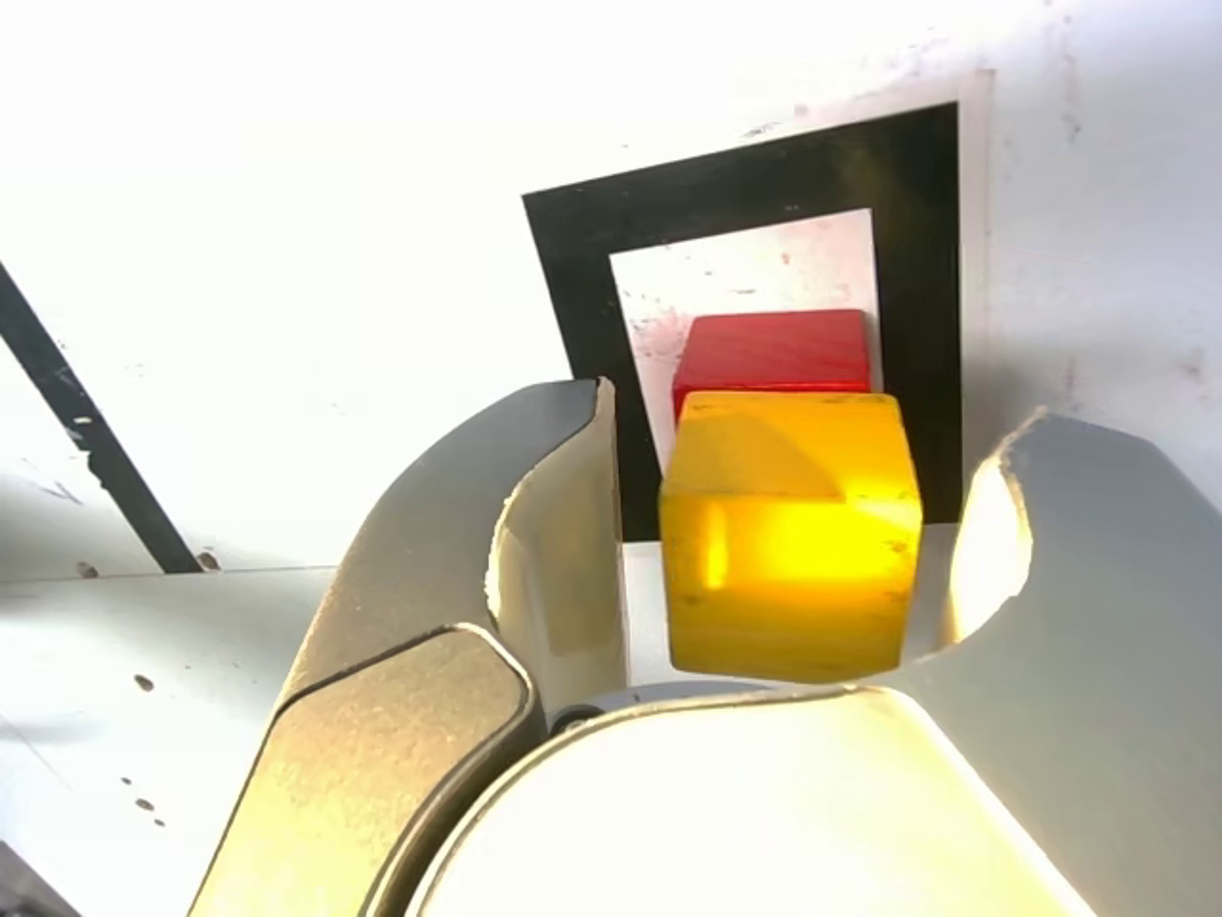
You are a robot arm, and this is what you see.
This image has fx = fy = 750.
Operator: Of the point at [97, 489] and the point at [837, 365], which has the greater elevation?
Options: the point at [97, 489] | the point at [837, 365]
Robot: the point at [837, 365]
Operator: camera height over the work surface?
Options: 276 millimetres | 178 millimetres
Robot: 178 millimetres
